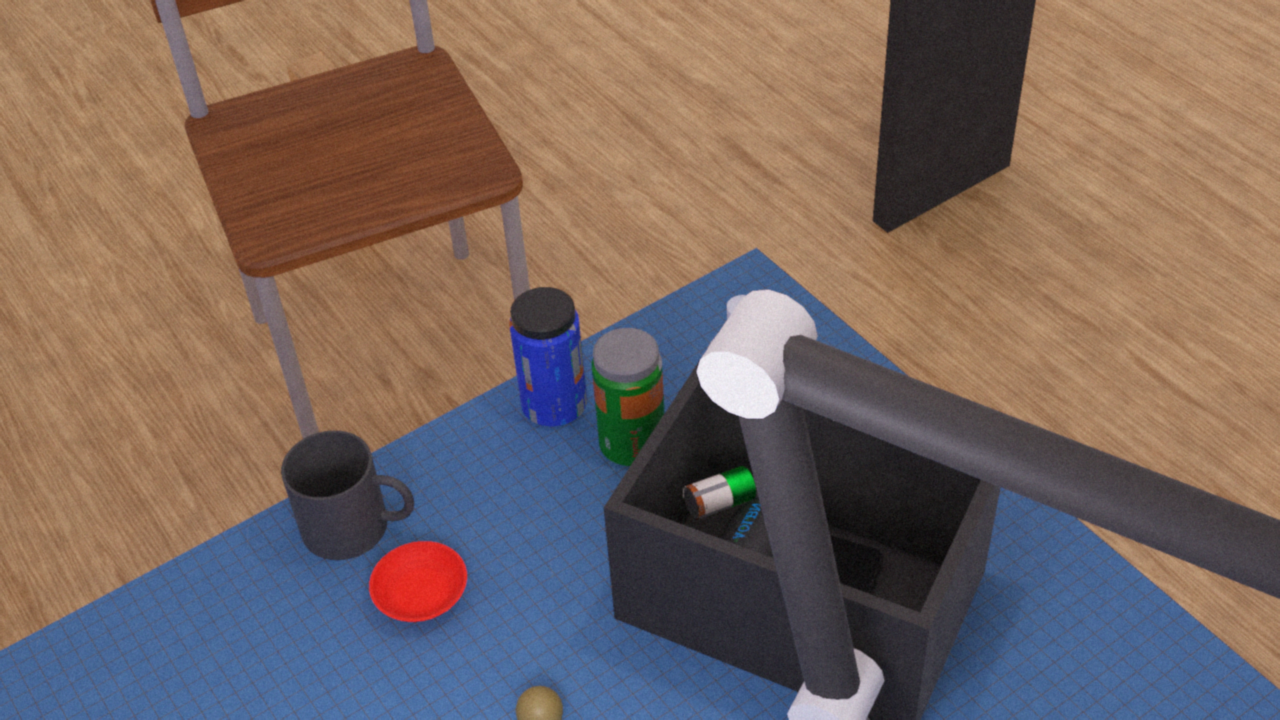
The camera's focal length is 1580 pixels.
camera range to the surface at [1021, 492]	1.01 meters
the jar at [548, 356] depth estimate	1.60 meters
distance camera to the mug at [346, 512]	1.52 meters
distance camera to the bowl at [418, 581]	1.54 meters
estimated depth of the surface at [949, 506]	1.46 meters
